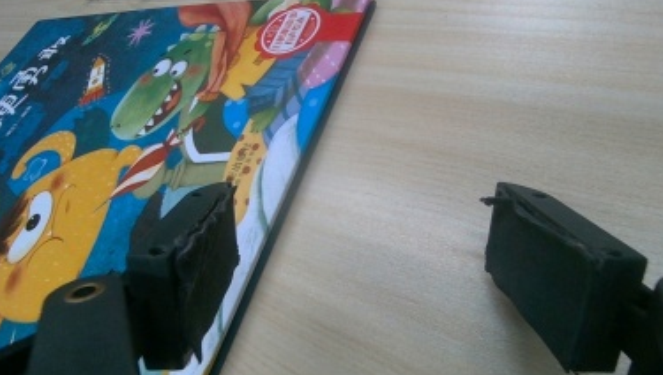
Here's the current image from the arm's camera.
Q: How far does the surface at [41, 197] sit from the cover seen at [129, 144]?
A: 5.8 cm
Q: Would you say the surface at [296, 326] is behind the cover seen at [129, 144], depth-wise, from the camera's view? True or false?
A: false
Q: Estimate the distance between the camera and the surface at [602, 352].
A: 6.5 cm
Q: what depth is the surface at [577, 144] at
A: 12.2 cm
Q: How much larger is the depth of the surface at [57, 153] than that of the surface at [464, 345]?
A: 11.0 cm
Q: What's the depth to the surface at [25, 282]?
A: 17.5 cm
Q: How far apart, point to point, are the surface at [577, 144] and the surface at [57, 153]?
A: 25.3 cm
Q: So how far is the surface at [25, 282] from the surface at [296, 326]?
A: 13.9 cm
